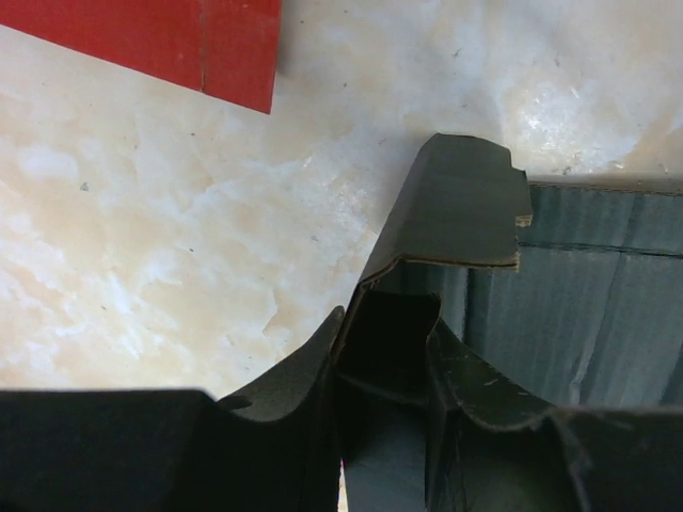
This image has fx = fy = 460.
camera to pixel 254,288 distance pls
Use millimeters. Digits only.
199
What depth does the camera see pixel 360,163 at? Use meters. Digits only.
0.158
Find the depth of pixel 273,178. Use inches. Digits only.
6.7
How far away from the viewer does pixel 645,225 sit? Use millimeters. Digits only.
139
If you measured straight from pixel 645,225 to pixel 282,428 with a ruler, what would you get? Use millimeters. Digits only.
139
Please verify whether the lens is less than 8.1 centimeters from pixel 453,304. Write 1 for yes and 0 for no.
0
